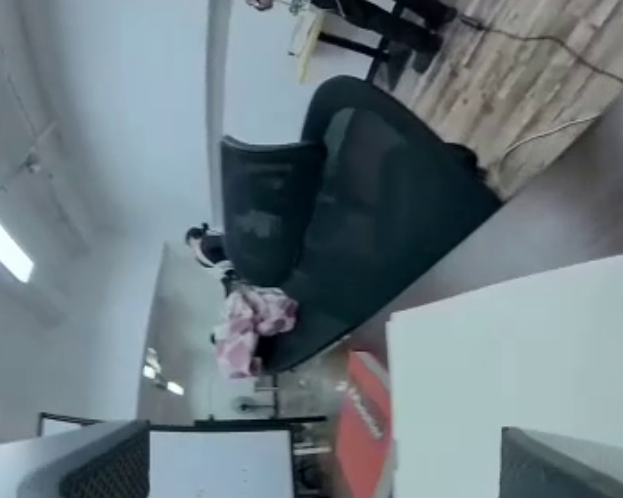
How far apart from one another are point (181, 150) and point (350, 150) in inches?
113.27

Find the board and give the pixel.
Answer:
(513,390)

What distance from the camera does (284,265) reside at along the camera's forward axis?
1.926ft

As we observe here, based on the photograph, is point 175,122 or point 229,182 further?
point 175,122

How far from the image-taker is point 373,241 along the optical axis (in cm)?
46.0

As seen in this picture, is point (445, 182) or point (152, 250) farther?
point (152, 250)

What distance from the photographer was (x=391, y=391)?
31.6 cm

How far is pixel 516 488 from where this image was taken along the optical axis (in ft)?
0.201

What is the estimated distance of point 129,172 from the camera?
108.68 inches

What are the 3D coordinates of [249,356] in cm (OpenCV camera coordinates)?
(-19.2, 31.9, 76.0)

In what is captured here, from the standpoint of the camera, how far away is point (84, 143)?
2.366 m

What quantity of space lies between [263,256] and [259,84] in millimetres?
2409

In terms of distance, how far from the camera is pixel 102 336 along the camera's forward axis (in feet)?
8.323

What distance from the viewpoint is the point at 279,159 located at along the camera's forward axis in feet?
1.240

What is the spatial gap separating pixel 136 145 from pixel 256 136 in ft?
4.117

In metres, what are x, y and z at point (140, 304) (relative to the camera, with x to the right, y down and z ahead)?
(-2.068, 0.596, 2.894)

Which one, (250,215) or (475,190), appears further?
(250,215)

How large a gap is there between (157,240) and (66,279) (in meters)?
1.315
